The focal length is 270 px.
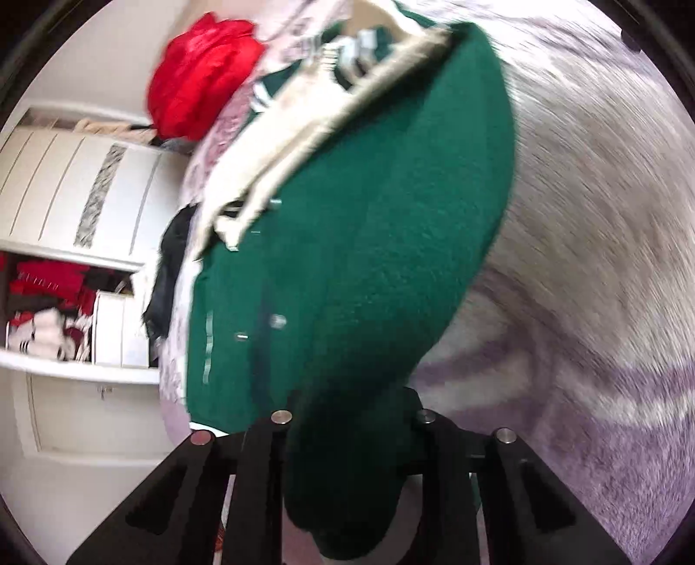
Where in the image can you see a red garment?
(200, 78)

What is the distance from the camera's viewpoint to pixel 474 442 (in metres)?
0.07

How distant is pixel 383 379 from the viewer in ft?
0.25

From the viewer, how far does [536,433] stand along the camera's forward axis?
0.09 m

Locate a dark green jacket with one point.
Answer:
(392, 217)

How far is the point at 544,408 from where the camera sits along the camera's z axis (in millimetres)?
92

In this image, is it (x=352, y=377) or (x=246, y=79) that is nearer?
(x=352, y=377)

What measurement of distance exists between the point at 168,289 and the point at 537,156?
89.2 cm

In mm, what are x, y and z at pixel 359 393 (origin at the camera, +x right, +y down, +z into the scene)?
(3, 29, 75)

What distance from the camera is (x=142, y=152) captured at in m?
1.21

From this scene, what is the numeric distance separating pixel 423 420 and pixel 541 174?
0.13m

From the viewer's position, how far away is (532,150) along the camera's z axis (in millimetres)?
100

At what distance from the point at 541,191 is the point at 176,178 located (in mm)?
1995

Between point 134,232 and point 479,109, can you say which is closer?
point 479,109

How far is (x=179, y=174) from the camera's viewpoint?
1439 mm

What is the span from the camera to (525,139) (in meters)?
0.10

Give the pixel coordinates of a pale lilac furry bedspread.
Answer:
(587, 261)

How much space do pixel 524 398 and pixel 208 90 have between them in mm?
1121

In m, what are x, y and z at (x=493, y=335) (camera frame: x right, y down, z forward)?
(0.071, 0.019, 0.116)
